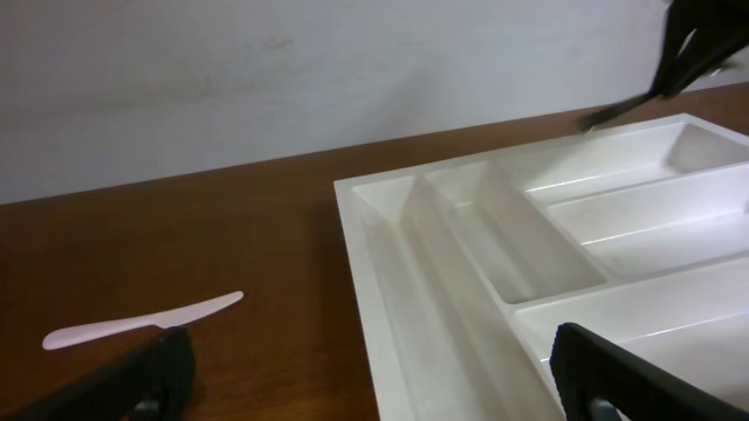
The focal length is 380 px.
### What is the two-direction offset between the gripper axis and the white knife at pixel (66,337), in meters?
Left: 0.278 meters and down: 0.178 meters

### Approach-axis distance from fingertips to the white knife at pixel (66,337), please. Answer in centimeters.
18.1 centimeters

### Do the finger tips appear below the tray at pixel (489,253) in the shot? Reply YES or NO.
YES

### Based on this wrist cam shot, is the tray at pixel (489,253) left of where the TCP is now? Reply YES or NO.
NO

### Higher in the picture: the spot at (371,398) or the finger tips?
The finger tips

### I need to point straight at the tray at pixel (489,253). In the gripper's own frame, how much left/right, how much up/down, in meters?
Right: 0.110 meters and down: 0.126 meters

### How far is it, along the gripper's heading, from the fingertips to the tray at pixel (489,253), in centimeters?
24.2 centimeters

